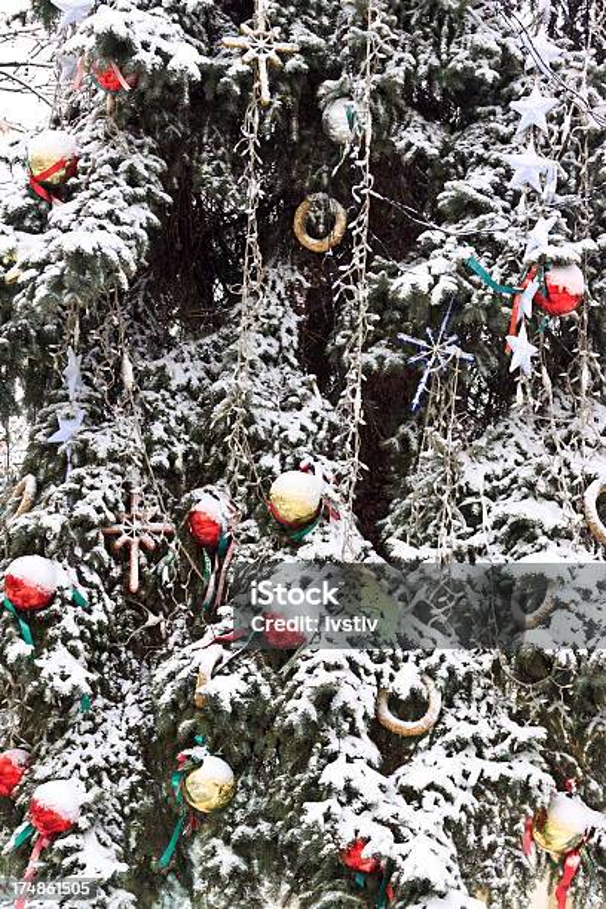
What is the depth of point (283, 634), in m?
2.102
